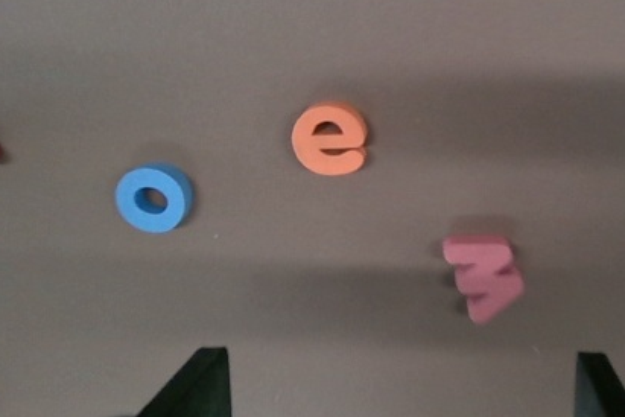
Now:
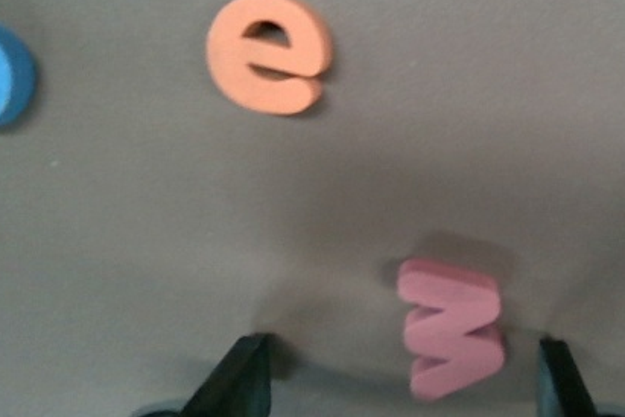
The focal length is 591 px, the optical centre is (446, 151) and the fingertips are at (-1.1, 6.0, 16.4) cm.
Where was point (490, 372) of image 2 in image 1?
[517, 295]
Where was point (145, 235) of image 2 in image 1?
[280, 264]
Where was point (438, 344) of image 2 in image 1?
[479, 285]
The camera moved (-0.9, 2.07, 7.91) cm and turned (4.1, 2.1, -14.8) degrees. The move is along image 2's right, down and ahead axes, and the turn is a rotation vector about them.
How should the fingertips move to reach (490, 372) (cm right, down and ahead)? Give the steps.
In image 1: (517, 295)
Lens distortion: small
Without the rotation = (517, 295) rotated by (-4.1, -2.1, 14.8) degrees = (451, 351)
Parallax in x = 451 - 490 = -39 px
Pixels from centre = 451 - 446 = 5 px
Depth = (focal length * move right - pixels from centre * move ahead) / parallax = (591 * (-0.9) - 5 * 7.91) / (-39) = (-531.9 - 39.55) / (-39) = -571.45 / (-39) = 14.7 cm
Right of the camera = (x - centre x) * depth / focal length = (490 - 446) * 14.7 / 591 = 1.1 cm
Down from the camera = (y - centre y) * depth / focal length = (372 - 151) * 14.7 / 591 = 5.5 cm
Offset = (right, down, depth) - fingertips = (1.1, 5.5, 14.7) - (-1.1, 6.0, 16.4) = (2.2, -0.5, -1.7) cm
Between the fingers? maybe
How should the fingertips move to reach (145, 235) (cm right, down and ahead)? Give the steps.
In image 1: (280, 264)
Lens distortion: small
Without the rotation = (280, 264) rotated by (-4.1, -2.1, 14.8) degrees = (225, 259)
Parallax in x = 225 - 145 = 80 px
Pixels from centre = 225 - 446 = -221 px
Depth = (focal length * move right - pixels from centre * move ahead) / parallax = (591 * (-0.9) - (-221) * 7.91) / 80 = (-531.9 - (-1748.11)) / 80 = 1216.21 / 80 = 15.2 cm
Right of the camera = (x - centre x) * depth / focal length = (145 - 446) * 15.2 / 591 = -7.7 cm
Down from the camera = (y - centre y) * depth / focal length = (235 - 151) * 15.2 / 591 = 2.2 cm
Offset = (right, down, depth) - fingertips = (-7.7, 2.2, 15.2) - (-1.1, 6.0, 16.4) = (-6.6, -3.8, -1.2) cm
Between the fingers? no
